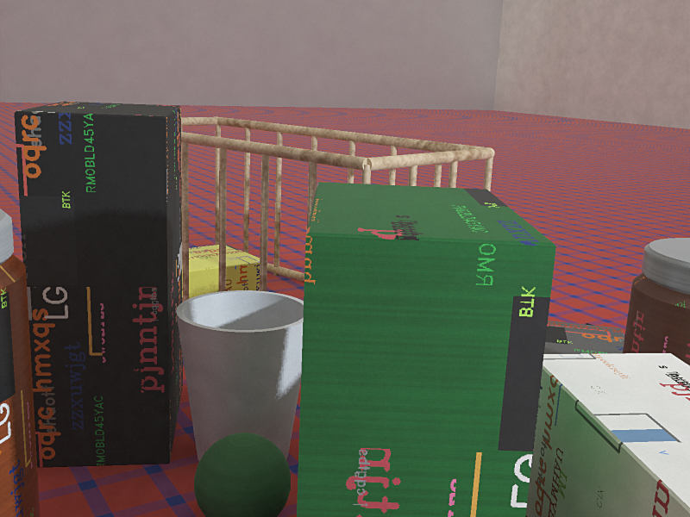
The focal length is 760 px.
Which is further into the scene, the surface at x=314, y=484 or the cup at pixel x=241, y=364?
cup at pixel x=241, y=364
Guess how far the box at pixel x=103, y=278 is from the lens. Report lengths in inches. Leave out the unit.
14.3
Please report the distance between the lens and the surface at x=33, y=315. Report lengths in inches. Leave out the unit.
14.3
The surface at x=157, y=335 nearer to the lens than the surface at x=557, y=337?
yes
how far the box at pixel x=103, y=278 from the ball at pixel x=242, y=477
Report lengths in inches. Leave out the unit.
4.7
